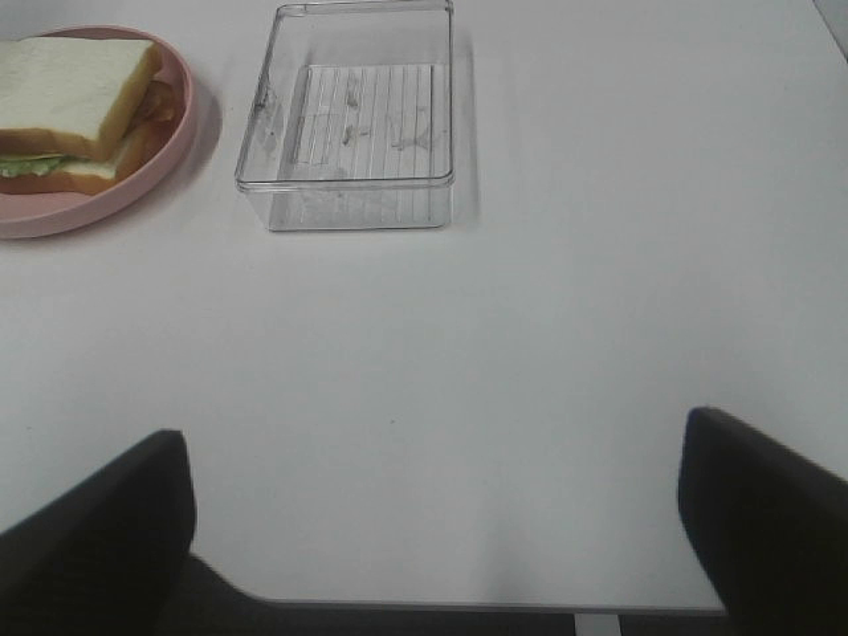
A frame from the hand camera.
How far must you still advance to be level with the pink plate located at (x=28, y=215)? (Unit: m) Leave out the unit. 0.339
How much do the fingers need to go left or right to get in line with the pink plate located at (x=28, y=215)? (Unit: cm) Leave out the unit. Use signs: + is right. -25.6
